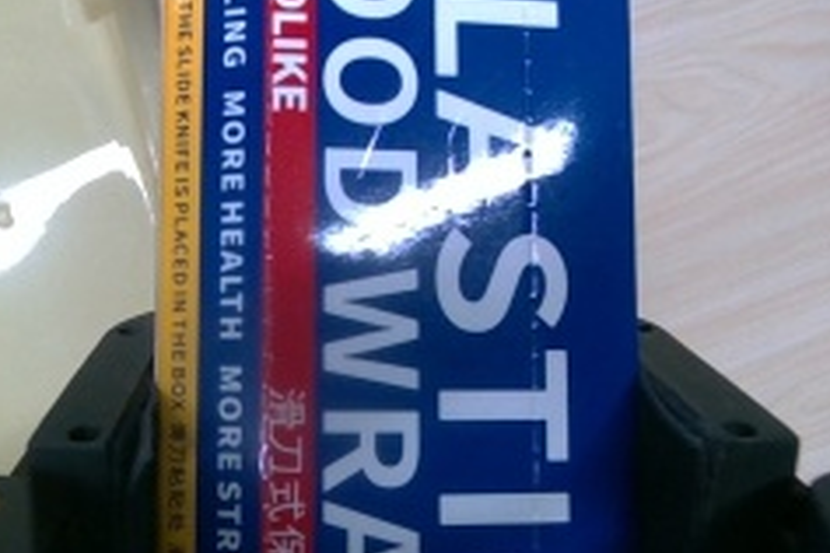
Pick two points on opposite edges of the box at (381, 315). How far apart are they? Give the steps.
Real span ≈ 5.4 cm
Edge pixels: (159, 315), (632, 315)
Apparent span = 632 - 159 = 473 px
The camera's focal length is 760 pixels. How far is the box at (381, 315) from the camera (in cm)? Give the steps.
Distance = focal length * real span / apparent span = 760 * 5.4 / 473 = 8.7 cm
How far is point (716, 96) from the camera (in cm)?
37.6
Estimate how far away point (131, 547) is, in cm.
7.5
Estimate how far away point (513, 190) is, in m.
0.087
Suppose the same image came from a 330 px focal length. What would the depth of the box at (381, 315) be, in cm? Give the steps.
Distance = focal length * real span / apparent span = 330 * 5.4 / 473 = 3.8 cm
